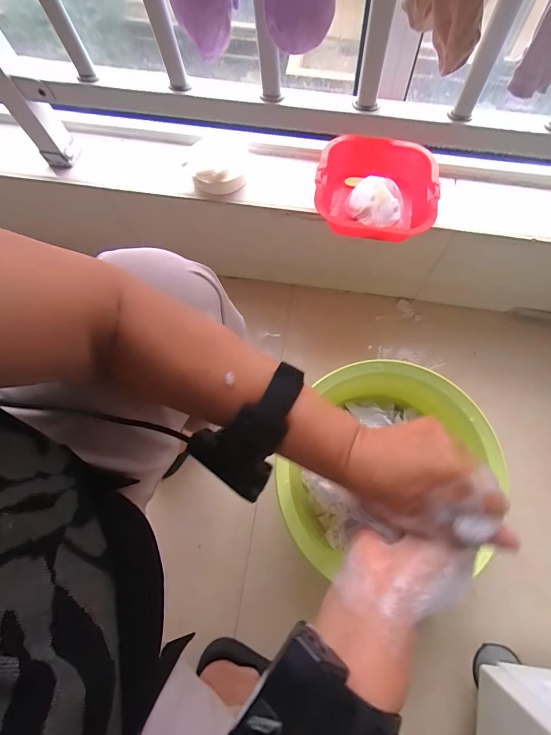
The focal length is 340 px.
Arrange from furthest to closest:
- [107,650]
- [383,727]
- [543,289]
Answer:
1. [543,289]
2. [107,650]
3. [383,727]

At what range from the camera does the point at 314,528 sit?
0.557 metres

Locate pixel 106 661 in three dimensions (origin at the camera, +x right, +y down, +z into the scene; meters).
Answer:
(-0.089, 0.159, 0.200)

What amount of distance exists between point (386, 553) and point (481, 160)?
64.2 cm

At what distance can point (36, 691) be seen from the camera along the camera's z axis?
16.3 cm

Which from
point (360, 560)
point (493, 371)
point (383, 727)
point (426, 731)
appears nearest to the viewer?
point (383, 727)

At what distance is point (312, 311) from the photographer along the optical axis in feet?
2.504

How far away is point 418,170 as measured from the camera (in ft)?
1.726

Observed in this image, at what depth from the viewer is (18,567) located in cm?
18.4

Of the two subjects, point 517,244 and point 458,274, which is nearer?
point 517,244

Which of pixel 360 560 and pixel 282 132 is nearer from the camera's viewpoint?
pixel 360 560

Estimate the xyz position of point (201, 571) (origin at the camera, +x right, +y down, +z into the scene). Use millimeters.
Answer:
(-117, 339, 594)

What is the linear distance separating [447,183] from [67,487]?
68.4cm

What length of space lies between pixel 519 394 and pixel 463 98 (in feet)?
1.838

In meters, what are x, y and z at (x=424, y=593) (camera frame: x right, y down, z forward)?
(0.094, 0.139, 0.205)

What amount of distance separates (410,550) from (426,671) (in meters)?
0.526

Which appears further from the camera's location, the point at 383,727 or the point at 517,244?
the point at 517,244

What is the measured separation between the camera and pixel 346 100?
1.379 feet

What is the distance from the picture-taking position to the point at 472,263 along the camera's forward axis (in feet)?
1.955

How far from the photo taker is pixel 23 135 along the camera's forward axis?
0.654 metres

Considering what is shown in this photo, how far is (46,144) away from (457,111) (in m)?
0.624

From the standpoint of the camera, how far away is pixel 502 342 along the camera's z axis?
27.58 inches

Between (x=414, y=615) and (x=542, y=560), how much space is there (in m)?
0.577
